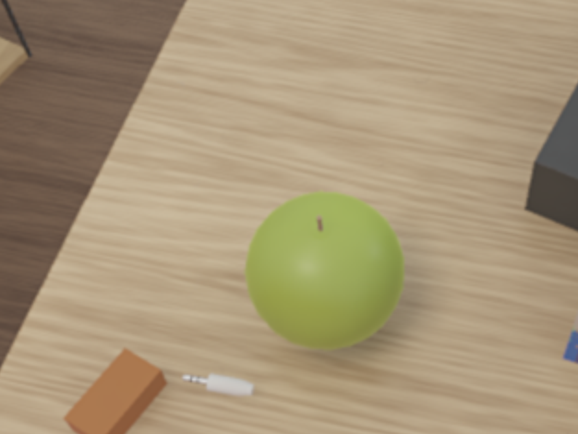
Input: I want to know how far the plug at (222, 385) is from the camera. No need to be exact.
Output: Roughly 485 millimeters.
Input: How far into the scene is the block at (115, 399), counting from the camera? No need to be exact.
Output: Roughly 477 millimeters.
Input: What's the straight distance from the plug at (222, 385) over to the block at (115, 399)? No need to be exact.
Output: Roughly 52 millimeters.
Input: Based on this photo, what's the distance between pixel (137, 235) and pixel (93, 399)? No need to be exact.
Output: Roughly 110 millimeters.
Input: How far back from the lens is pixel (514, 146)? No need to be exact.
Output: Roughly 566 millimeters.
